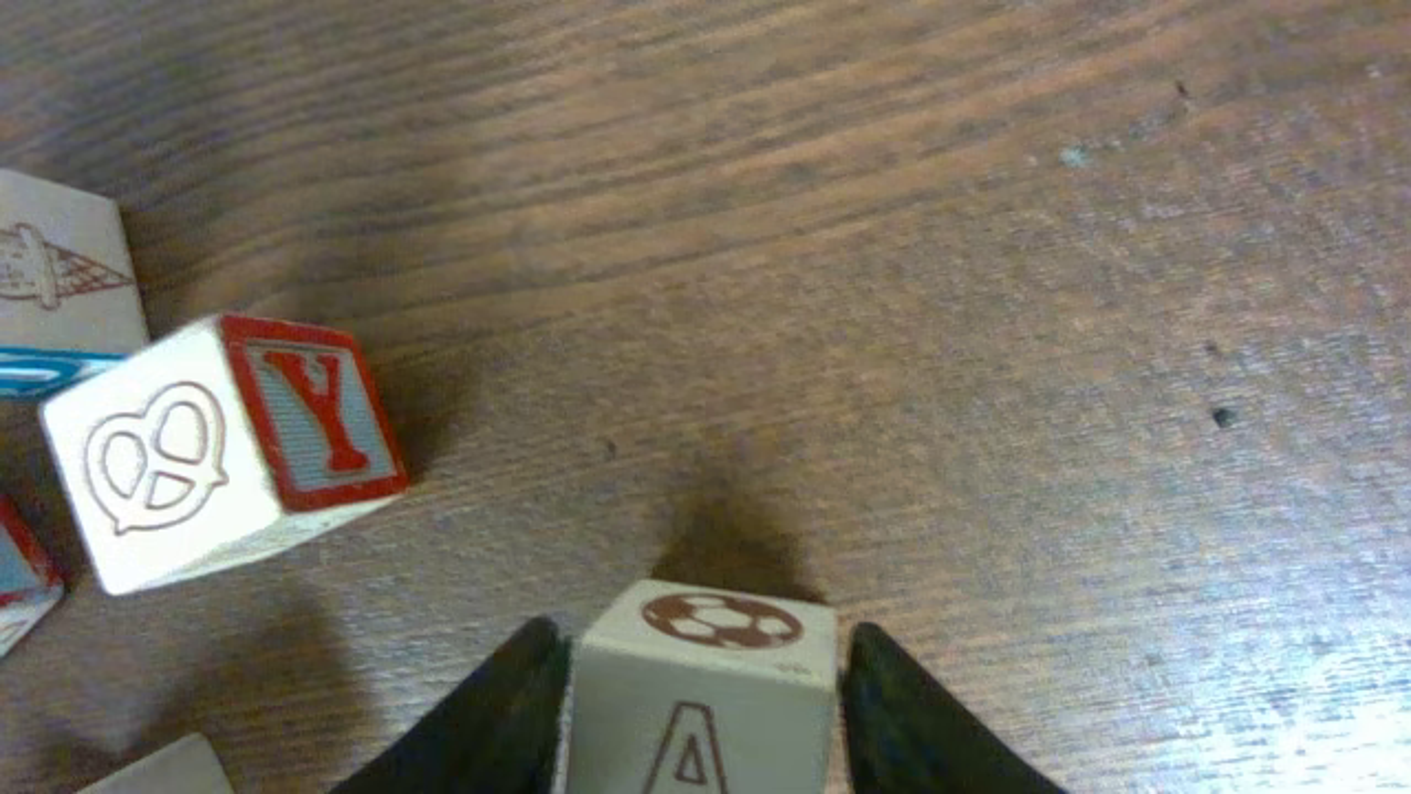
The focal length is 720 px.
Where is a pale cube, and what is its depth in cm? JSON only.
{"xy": [708, 662], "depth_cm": 8.1}
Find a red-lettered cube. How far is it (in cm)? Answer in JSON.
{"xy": [223, 444], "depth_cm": 9.8}
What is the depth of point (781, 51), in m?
0.12
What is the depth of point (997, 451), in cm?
11.0
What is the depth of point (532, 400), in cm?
12.4
